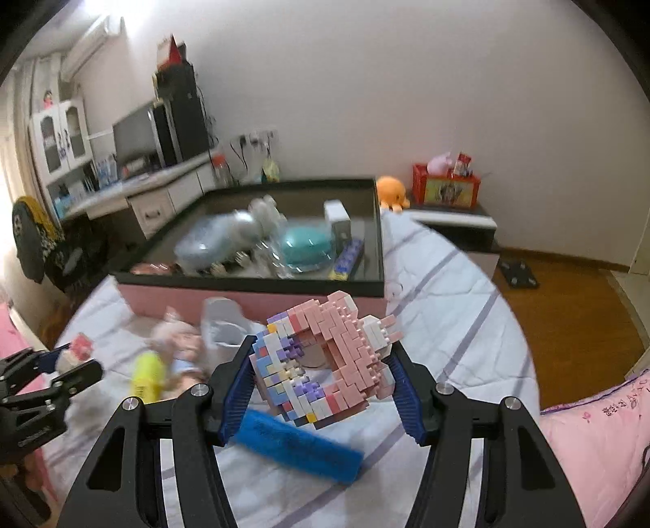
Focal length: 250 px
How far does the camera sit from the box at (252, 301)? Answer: Approximately 18.0 centimetres
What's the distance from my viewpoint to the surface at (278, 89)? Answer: Approximately 103.4 centimetres
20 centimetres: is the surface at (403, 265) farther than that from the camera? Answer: Yes
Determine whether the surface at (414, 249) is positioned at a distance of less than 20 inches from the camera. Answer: Yes
